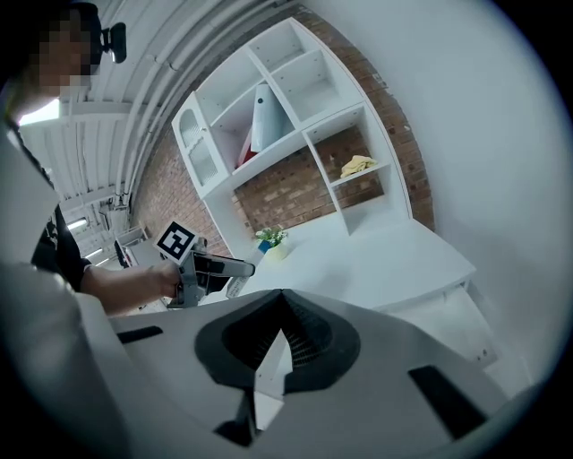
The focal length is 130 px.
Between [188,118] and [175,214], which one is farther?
[175,214]

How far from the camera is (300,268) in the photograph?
535 millimetres

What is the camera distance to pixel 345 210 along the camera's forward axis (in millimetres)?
788

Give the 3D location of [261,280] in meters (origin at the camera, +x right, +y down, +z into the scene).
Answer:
(-0.093, 0.255, 0.580)

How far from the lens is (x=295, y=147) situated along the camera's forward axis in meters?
0.678

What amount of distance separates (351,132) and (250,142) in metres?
0.577

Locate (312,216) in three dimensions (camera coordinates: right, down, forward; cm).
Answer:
(20.1, -4.9, 91.2)

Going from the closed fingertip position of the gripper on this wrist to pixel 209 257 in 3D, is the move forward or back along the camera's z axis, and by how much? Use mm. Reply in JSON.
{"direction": "forward", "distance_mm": 126}

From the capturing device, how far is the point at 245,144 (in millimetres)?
640

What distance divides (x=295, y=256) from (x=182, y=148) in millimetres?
993

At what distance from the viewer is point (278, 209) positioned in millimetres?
981

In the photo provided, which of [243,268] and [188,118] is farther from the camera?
[188,118]

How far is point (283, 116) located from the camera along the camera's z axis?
64.4 centimetres

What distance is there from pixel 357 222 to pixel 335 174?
0.330 m

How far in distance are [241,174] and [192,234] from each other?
0.590 metres

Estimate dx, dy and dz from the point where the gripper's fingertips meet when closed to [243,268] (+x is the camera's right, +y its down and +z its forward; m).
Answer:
(-0.071, 0.035, 0.148)

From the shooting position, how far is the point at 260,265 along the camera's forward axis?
739 mm

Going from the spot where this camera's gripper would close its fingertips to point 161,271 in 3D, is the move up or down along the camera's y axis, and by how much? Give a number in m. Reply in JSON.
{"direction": "down", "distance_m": 0.032}

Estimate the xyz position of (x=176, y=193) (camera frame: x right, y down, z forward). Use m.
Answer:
(-1.275, -0.368, 1.373)

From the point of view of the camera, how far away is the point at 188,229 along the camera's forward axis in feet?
0.693

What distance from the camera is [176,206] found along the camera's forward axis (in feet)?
4.759

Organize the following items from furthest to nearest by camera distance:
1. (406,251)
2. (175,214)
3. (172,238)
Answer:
(175,214), (406,251), (172,238)

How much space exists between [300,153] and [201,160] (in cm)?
60.8

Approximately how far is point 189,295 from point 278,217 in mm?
834

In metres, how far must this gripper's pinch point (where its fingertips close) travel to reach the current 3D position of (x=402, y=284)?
0.329

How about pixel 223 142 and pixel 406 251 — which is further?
pixel 223 142

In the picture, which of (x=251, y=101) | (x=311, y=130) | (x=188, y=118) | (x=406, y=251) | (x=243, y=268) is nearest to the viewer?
(x=243, y=268)
